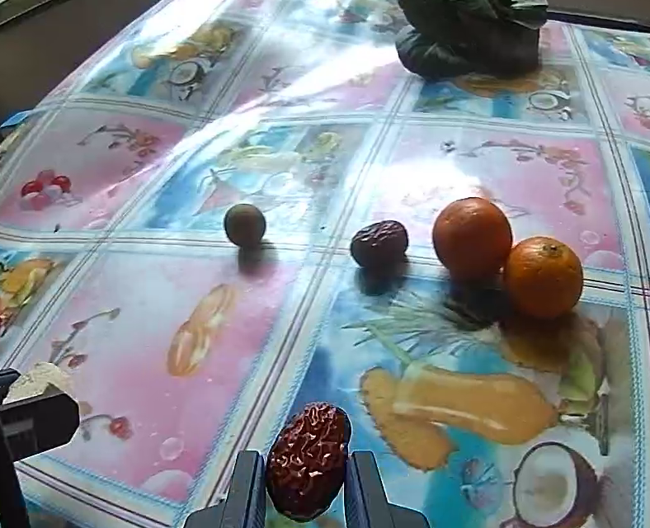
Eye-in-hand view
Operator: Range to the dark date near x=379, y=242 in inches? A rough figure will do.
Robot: About 9 inches
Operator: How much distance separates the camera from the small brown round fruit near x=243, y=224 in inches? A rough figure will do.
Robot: About 10 inches
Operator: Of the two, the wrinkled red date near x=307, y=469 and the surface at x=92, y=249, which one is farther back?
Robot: The surface at x=92, y=249
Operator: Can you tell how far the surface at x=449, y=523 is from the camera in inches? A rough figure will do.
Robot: About 6 inches
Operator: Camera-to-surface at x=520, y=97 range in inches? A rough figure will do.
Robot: About 14 inches
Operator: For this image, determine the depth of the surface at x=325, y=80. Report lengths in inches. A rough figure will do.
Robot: About 16 inches
